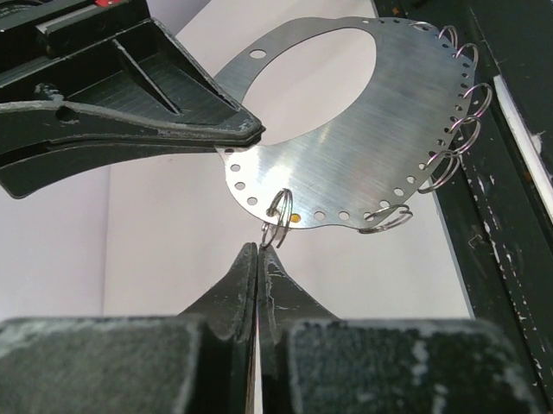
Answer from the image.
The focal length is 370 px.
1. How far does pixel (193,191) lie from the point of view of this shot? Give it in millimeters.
~665 mm
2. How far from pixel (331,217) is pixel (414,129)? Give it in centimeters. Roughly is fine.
~6 cm
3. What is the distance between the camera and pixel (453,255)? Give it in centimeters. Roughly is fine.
~37 cm
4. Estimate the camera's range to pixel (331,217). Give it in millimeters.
~154 mm
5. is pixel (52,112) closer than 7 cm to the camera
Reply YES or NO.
NO
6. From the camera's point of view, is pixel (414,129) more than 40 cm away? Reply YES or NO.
NO
